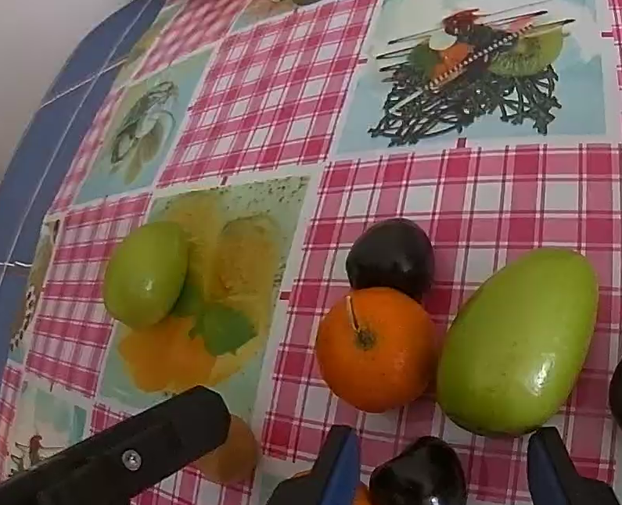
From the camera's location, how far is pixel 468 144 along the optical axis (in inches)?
6.77

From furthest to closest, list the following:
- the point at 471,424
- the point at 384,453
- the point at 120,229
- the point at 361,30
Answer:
the point at 120,229 → the point at 361,30 → the point at 384,453 → the point at 471,424

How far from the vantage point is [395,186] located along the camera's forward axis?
0.597ft

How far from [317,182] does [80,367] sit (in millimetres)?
176

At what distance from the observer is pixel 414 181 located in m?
0.178

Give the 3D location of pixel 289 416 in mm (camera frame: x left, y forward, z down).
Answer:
(9, 166, 58)

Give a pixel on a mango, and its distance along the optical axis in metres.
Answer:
(516,343), 0.103 metres

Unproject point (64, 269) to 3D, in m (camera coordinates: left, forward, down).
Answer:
(0.181, 0.316, 0.006)

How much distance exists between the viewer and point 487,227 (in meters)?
0.154

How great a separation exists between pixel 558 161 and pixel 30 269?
0.389m

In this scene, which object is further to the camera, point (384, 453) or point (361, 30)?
point (361, 30)

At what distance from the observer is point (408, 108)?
7.76 inches

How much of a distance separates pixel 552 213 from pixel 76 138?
1.390 feet

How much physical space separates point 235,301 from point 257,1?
242mm

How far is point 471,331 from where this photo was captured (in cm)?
11.2

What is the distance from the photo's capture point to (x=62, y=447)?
24.2 cm

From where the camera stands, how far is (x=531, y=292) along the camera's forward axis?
107mm

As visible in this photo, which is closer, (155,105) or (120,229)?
(120,229)
